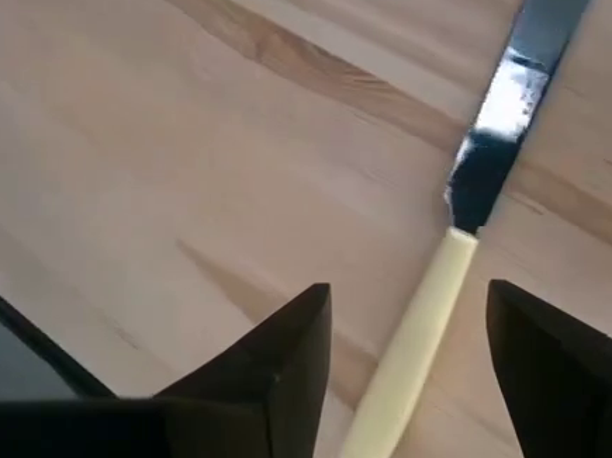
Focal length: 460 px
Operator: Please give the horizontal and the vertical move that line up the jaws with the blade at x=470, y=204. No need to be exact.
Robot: 22 millimetres to the right, 11 millimetres up
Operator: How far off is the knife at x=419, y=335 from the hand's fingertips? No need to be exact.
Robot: about 56 millimetres
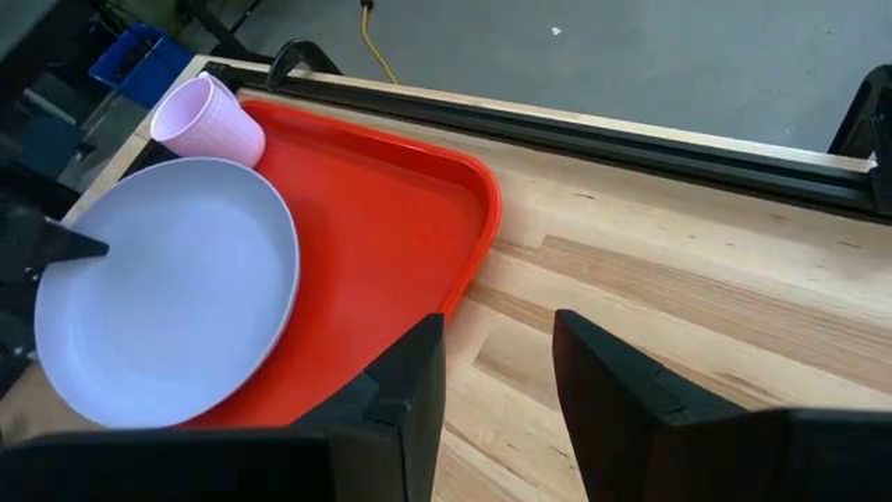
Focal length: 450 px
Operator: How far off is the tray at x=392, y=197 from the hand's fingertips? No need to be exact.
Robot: about 336 millimetres
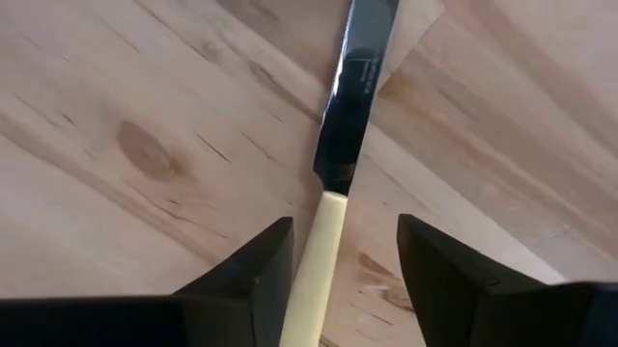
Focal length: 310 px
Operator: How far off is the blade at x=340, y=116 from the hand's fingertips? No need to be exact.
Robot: about 39 millimetres
